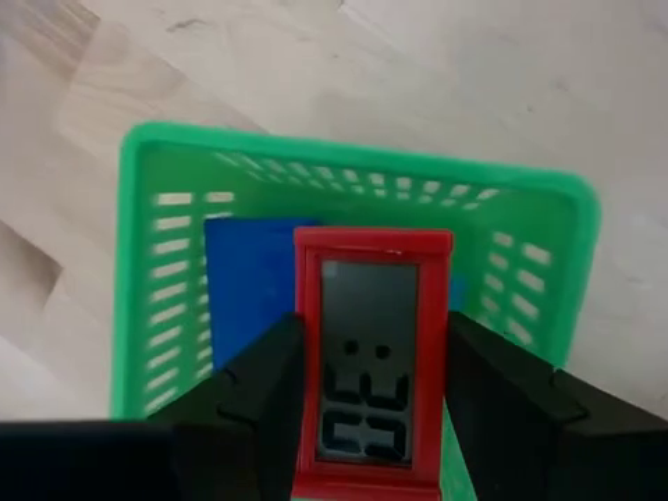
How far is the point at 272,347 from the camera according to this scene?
0.08 meters

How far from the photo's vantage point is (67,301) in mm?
193

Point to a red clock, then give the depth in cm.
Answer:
(370, 354), 9.7 cm

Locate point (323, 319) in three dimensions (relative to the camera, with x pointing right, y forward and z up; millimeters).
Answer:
(-2, 98, -15)

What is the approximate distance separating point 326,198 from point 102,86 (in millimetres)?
101

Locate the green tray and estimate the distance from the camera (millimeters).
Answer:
(159,181), 125 millimeters

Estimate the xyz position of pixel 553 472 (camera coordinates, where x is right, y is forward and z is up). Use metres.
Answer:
(0.029, 0.060, -0.030)

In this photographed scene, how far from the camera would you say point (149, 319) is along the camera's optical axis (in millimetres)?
131

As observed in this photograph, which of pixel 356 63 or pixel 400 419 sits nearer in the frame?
pixel 400 419

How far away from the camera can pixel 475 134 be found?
15.9 centimetres

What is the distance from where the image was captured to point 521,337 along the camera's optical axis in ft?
0.41

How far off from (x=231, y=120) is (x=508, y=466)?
5.75 inches

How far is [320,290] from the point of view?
0.10 m

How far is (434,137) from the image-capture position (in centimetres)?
16.1

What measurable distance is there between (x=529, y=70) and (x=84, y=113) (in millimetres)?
169

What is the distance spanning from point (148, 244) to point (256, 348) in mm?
62

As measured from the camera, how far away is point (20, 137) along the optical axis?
18.4 centimetres

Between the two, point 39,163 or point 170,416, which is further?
point 39,163

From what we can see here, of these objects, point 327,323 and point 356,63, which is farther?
point 356,63
